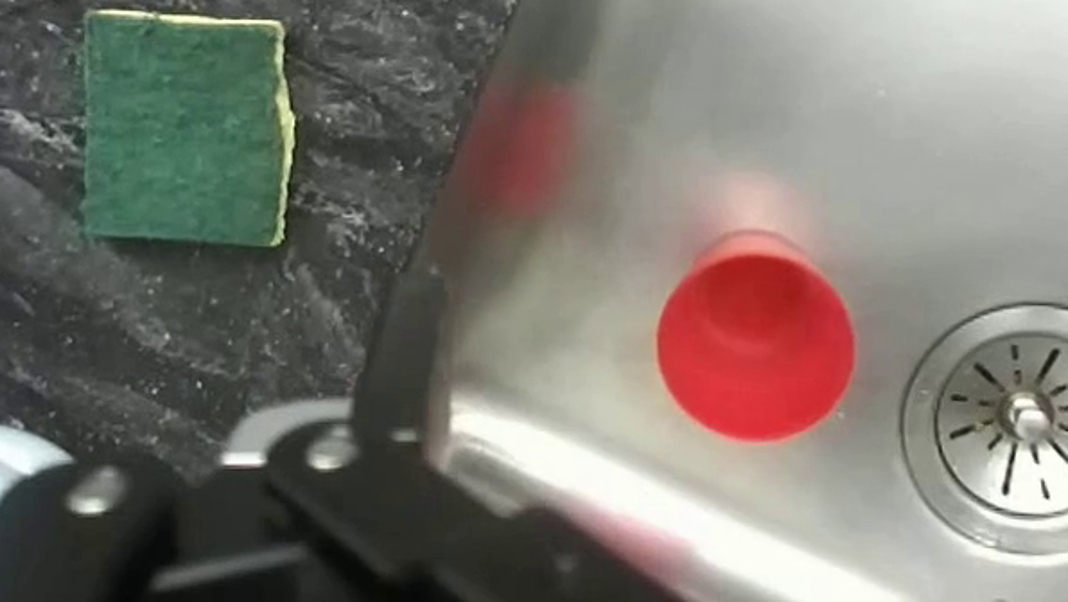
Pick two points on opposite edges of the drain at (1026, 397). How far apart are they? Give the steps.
True span ≈ 11.5 cm
Edge pixels: (1015, 306), (1045, 552)
Apparent span = √((1045 - 1015)² + (552 - 306)²) = 248 px
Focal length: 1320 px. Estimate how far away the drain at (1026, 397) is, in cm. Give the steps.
Depth = focal length × true span / apparent span = 1320 × 11.5 / 248 = 61.2 cm
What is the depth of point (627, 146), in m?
0.596
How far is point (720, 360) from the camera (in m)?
0.576
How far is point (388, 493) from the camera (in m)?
0.109
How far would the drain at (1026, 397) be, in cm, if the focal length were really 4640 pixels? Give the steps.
Depth = focal length × true span / apparent span = 4640 × 11.5 / 248 = 215.2 cm
